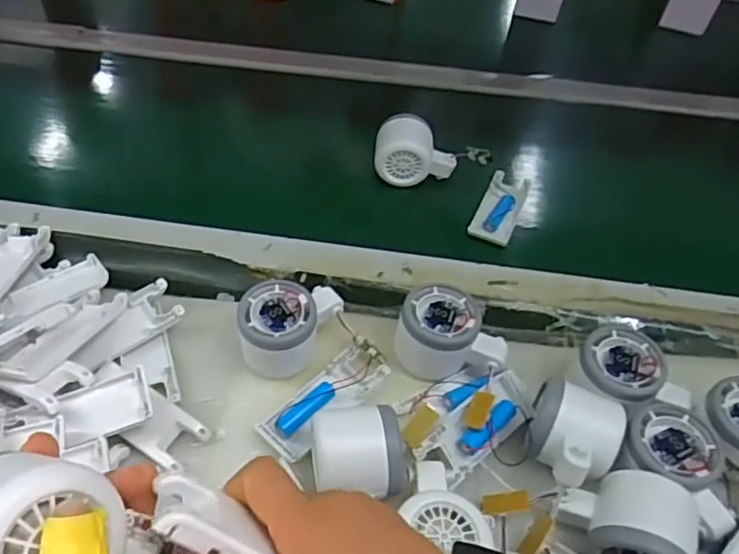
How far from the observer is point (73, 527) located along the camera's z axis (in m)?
0.20

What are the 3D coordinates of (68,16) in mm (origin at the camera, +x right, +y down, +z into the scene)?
(-496, -431, 990)

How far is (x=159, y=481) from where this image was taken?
0.27 metres

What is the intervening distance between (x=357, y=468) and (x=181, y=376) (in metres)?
0.17

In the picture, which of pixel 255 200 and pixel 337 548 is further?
pixel 255 200

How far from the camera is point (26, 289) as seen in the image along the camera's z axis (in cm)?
49.9

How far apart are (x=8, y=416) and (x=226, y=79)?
3.373ft

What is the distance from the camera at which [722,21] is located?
3.441 feet

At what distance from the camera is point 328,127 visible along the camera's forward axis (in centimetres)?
131.8

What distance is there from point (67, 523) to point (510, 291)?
1.438 feet

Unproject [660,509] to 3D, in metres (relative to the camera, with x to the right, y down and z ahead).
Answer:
(0.174, 0.140, 0.389)

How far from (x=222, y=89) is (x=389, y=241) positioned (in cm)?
48.4

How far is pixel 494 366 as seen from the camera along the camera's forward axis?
46.5 cm

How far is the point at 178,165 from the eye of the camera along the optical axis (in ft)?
4.58

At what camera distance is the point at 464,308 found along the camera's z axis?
0.47 meters

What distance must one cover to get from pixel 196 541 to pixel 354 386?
0.23 metres

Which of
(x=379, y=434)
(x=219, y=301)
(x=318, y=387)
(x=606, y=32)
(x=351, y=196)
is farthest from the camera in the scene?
(x=351, y=196)

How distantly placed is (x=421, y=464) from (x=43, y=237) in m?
0.38

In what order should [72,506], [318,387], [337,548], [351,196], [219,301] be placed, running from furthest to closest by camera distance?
[351,196] → [219,301] → [318,387] → [337,548] → [72,506]

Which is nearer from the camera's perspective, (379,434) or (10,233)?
(379,434)

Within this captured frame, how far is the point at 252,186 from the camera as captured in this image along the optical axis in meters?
1.43

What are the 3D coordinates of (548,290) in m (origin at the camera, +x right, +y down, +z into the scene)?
(0.160, 0.012, 0.571)

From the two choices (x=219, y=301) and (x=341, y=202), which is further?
(x=341, y=202)
